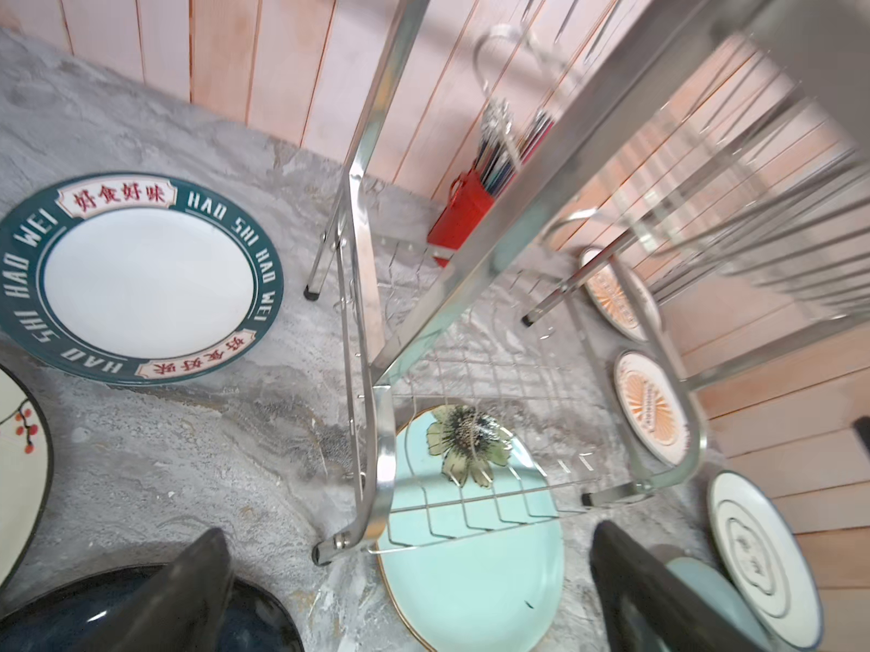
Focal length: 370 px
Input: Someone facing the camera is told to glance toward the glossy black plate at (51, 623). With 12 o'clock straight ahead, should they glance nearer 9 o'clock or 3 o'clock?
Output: 3 o'clock
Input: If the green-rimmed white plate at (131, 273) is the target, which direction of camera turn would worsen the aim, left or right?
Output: Right
